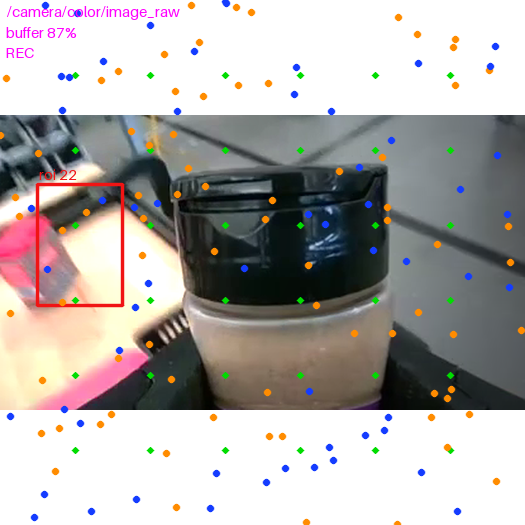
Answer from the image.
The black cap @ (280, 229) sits 6.7 cm from the camera.
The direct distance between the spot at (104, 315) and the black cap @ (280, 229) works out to 39.9 cm.
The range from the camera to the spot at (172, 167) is 266.4 cm.
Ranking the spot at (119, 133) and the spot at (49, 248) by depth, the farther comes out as the spot at (119, 133).
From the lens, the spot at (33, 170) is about 197.6 cm away.
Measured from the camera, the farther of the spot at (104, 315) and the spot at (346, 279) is the spot at (104, 315).
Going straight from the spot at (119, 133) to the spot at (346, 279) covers 345.6 cm.
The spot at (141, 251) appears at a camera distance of 50.0 cm.
